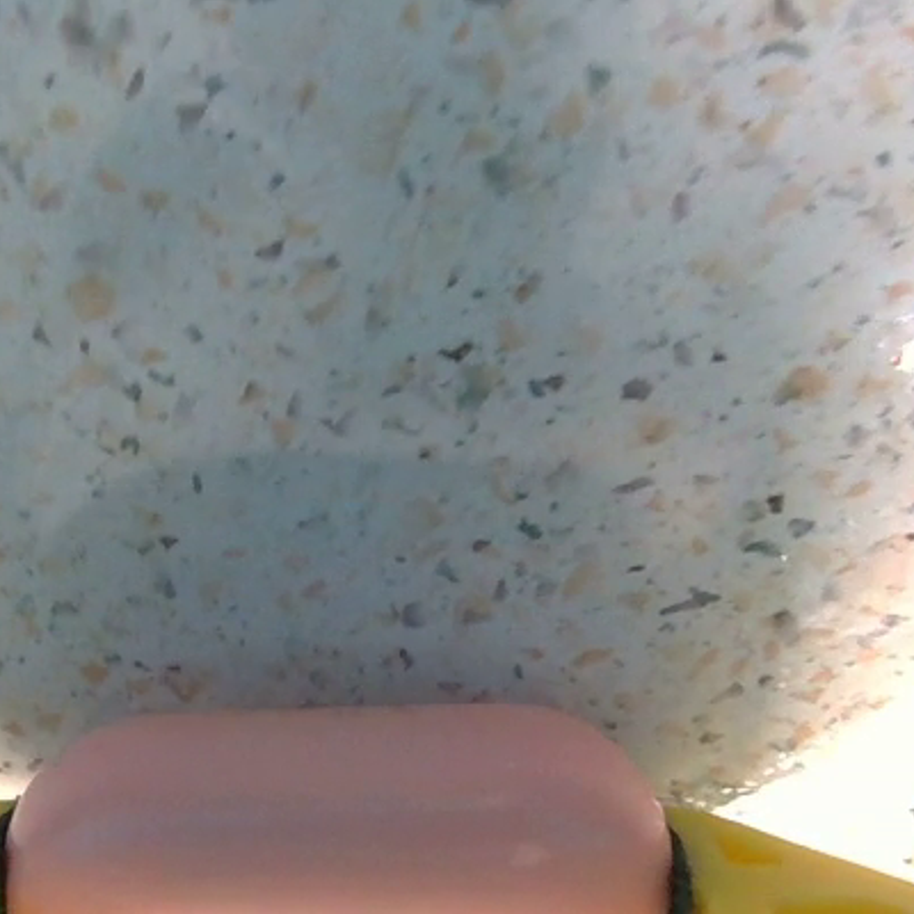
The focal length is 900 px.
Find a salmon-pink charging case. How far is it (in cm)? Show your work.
Position in the image: (380, 887)
Edge pixels: (7, 886), (668, 886)
Size in the image = 668 - 7 = 661 px
Actual size ≈ 5.7 cm
Depth = focal length * actual size / size in the image = 900 * 5.7 / 661 = 7.8 cm
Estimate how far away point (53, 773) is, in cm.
7.9
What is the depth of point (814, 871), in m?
0.074
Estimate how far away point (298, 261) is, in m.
0.075
